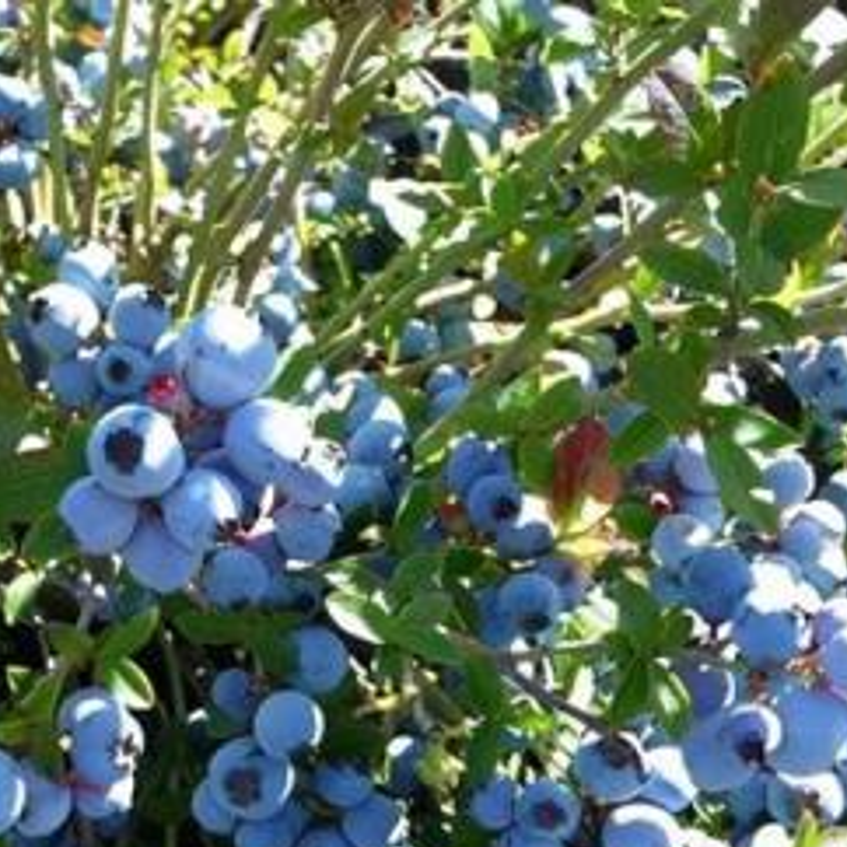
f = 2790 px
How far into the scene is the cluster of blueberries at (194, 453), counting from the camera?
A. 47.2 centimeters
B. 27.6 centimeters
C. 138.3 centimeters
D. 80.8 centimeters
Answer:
A. 47.2 centimeters
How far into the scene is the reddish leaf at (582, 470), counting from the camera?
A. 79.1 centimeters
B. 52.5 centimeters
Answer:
B. 52.5 centimeters
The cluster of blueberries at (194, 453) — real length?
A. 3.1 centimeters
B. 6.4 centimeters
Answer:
B. 6.4 centimeters
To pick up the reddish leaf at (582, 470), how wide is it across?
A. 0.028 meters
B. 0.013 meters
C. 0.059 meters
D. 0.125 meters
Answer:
B. 0.013 meters
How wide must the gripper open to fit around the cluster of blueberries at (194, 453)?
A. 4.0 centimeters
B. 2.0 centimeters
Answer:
A. 4.0 centimeters
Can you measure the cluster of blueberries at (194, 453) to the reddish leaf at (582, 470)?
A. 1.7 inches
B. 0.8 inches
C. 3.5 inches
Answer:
C. 3.5 inches
